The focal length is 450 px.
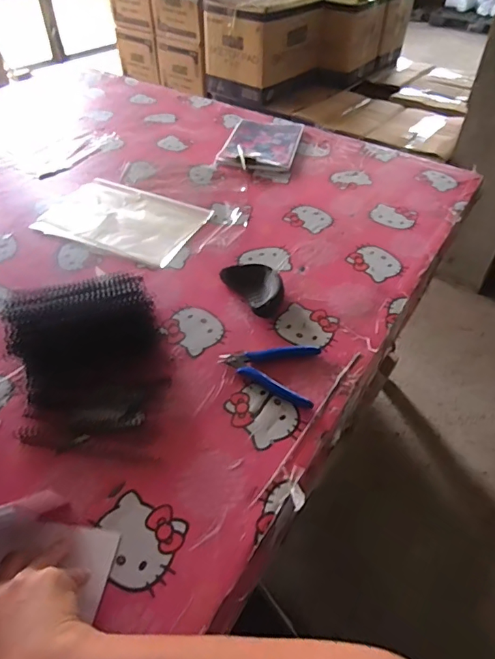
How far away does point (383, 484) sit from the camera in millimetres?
1379

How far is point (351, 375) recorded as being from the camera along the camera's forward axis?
55.4 cm

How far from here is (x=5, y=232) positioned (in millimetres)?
742

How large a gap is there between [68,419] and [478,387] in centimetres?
143.1

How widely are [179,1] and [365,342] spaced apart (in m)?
2.08

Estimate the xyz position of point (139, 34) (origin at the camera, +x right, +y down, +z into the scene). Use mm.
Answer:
(-544, -1484, 2133)

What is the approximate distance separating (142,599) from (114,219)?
56.1 cm

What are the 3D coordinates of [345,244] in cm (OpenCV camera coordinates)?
(16.0, -14.3, 72.5)

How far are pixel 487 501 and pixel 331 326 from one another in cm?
102.2

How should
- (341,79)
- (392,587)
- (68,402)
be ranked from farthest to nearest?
(341,79) > (392,587) > (68,402)

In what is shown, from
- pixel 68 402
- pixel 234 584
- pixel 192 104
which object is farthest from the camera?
pixel 192 104

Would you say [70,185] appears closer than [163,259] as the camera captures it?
No

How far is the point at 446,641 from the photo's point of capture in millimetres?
1157

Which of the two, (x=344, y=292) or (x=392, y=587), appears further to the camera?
(x=392, y=587)

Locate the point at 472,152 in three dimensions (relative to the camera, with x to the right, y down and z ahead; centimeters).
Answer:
(77.9, -61.7, 149.8)

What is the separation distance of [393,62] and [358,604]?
246.3 cm

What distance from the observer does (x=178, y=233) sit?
0.74 m

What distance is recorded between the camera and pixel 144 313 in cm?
55.8

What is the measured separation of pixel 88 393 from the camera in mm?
524

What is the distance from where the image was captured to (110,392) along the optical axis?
1.739 feet

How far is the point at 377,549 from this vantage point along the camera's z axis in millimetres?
1309

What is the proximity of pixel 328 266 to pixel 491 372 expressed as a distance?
3.921 ft
